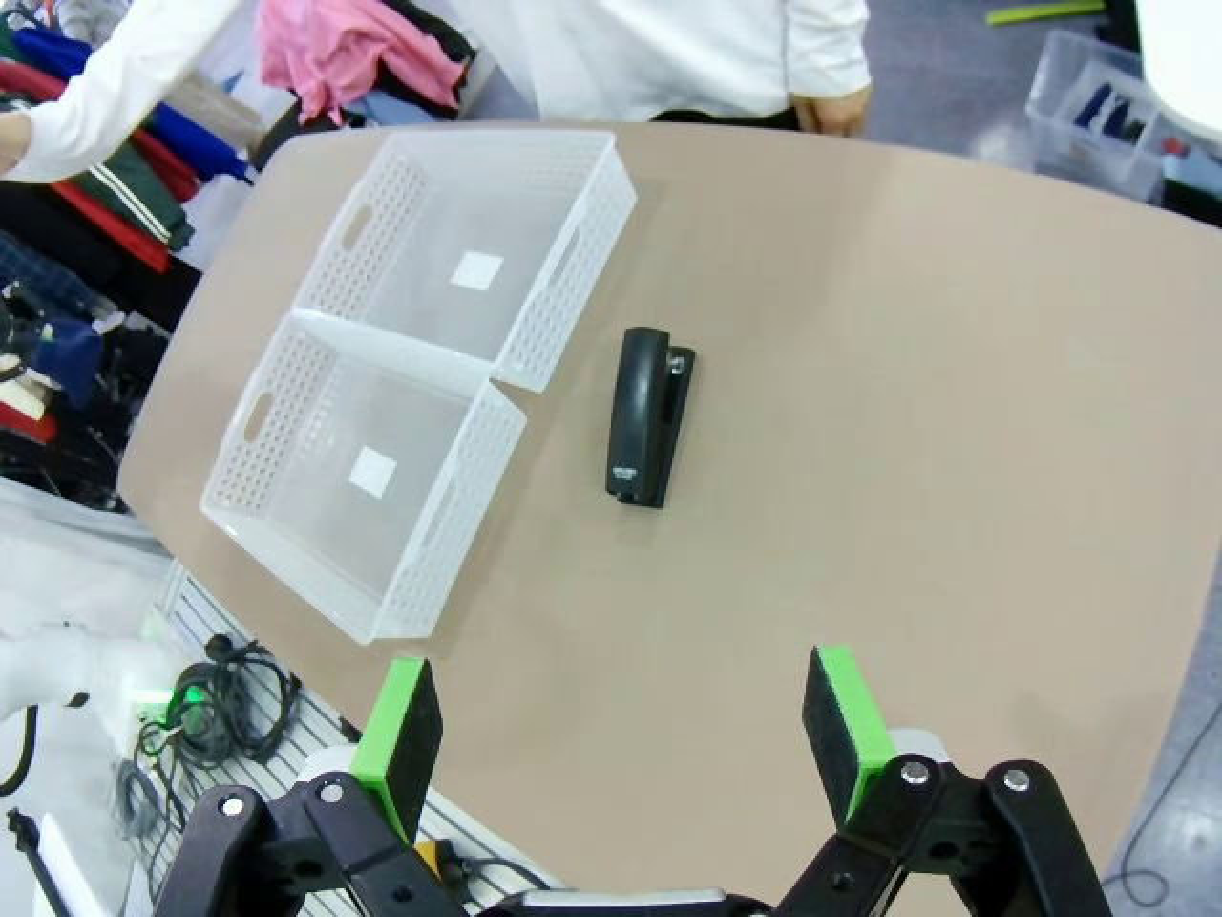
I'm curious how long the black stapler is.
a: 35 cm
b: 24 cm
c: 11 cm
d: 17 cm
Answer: c
